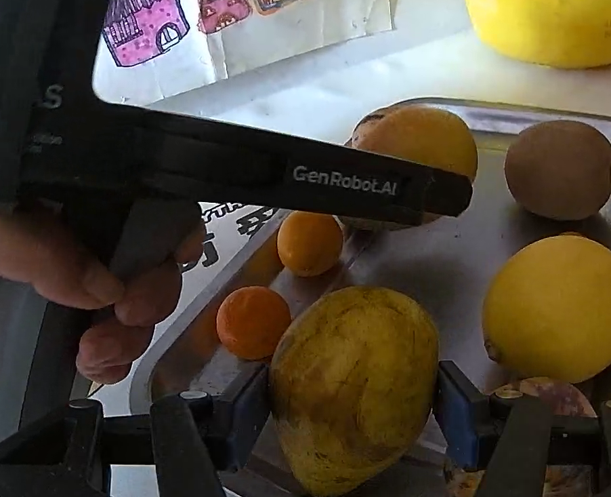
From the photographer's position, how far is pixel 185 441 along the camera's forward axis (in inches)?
3.12

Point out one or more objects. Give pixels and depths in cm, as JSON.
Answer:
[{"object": "big yellow lemon-like fruit", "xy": [559, 307], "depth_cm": 15.6}, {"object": "brown round fruit", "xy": [559, 171], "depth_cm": 22.7}]

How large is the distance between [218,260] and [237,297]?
0.074 meters

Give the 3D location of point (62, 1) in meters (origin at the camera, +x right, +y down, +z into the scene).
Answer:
(-0.063, -0.062, 0.108)

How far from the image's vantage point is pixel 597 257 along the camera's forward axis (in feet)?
0.525

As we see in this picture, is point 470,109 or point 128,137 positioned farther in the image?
point 470,109

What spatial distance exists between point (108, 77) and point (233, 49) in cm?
11.6

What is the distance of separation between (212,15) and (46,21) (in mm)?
337

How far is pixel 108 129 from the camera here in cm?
12.5

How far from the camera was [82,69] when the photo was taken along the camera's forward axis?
0.385ft

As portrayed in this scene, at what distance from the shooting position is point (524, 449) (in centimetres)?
7.1

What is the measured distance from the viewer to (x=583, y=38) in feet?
1.125

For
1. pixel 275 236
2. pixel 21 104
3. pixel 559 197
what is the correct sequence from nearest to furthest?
pixel 21 104
pixel 559 197
pixel 275 236

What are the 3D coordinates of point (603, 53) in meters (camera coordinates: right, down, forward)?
(0.247, -0.167, 0.351)

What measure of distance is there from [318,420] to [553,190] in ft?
0.587

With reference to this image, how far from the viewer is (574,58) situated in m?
0.364

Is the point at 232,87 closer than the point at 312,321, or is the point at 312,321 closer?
the point at 312,321

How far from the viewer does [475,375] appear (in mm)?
195
